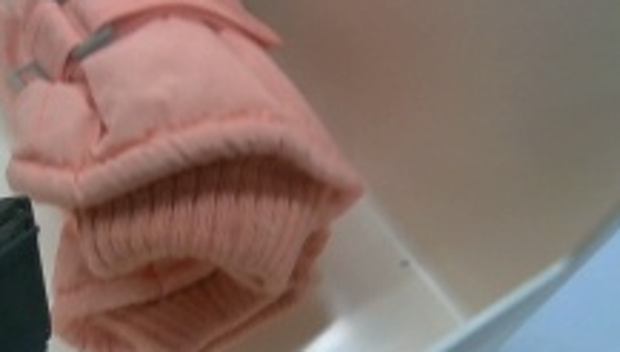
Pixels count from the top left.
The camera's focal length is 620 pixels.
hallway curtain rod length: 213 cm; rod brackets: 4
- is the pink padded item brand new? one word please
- unknown
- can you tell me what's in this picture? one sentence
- a blurry close-up of a padded salmon-pink item with ribbed knit cuffs and grey buckle-like bits, against a pale, smooth surface, with something dark at the left edge and a blue area in the bottom right corner.
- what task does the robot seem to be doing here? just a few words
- maybe handling a padded garment
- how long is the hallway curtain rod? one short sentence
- the hallway curtain rod is 213 cm long.
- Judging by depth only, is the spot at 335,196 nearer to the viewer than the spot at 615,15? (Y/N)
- N
